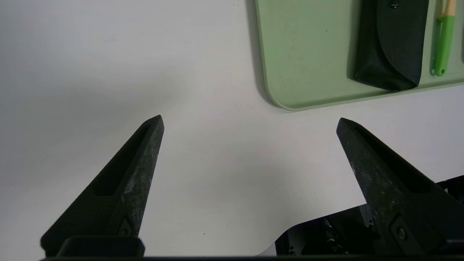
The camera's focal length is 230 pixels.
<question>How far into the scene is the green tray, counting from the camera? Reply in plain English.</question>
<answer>The green tray lies at roughly 26.8 centimeters from the camera.</answer>
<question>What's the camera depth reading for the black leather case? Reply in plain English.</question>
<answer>The depth of the black leather case is 25.7 centimeters.</answer>
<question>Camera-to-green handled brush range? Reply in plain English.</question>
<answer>Relative to the camera, the green handled brush sits at a depth of 30.2 centimeters.</answer>
